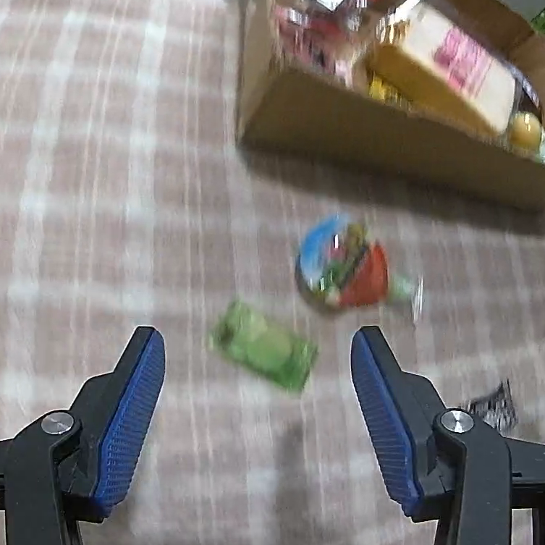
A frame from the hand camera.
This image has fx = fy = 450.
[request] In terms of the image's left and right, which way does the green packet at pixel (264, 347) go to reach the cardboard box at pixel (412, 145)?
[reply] right
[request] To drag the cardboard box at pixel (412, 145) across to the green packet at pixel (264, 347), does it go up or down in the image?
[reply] down
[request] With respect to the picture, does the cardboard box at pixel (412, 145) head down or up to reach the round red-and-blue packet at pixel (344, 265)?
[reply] down
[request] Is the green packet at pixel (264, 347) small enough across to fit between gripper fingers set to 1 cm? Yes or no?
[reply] no
